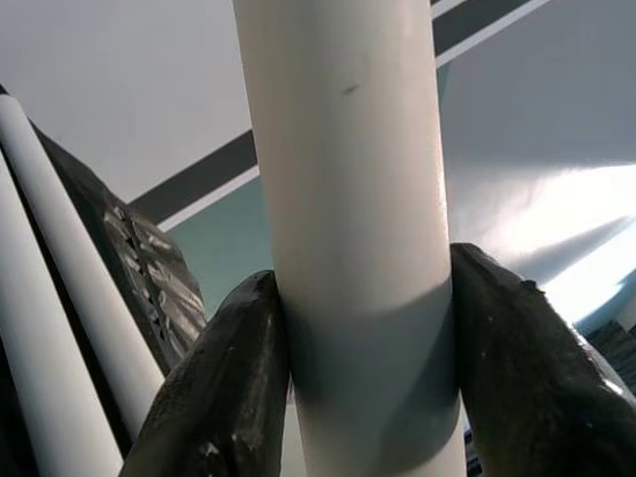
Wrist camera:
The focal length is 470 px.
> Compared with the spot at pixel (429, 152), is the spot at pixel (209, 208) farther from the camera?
yes
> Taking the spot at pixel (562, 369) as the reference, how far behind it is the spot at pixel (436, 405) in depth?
0.9 inches
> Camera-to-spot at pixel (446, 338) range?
3.2 inches
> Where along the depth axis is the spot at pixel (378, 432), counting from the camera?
3.2 inches
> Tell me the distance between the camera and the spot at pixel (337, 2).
2.7 inches
